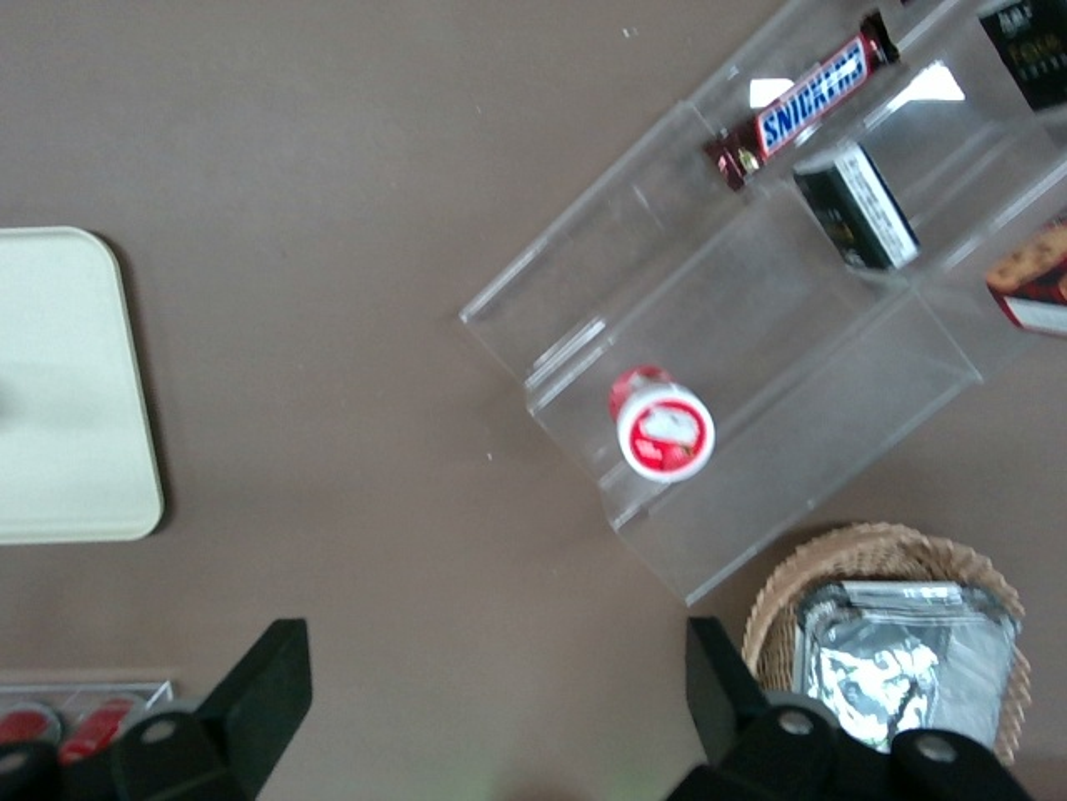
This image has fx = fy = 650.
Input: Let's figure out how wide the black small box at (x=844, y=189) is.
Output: roughly 4 centimeters
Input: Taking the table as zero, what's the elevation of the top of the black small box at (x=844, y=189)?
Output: It reaches 15 centimeters.
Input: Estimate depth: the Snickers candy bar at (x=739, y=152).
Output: Roughly 46 centimeters from the viewpoint.
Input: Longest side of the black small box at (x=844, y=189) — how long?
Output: About 8 centimeters.
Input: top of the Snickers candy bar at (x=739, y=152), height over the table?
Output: Its top is 5 centimeters up.
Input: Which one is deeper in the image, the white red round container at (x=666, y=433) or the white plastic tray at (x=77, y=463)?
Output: The white plastic tray, it's more distant.
